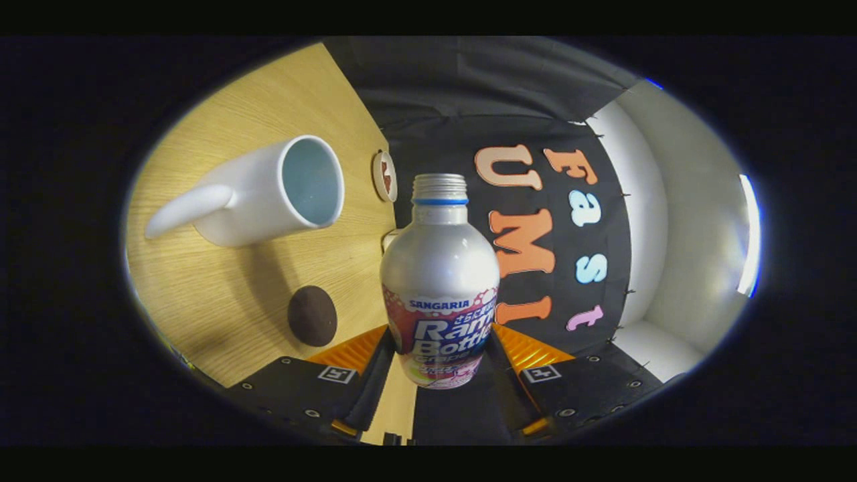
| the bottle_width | 2.3 in |
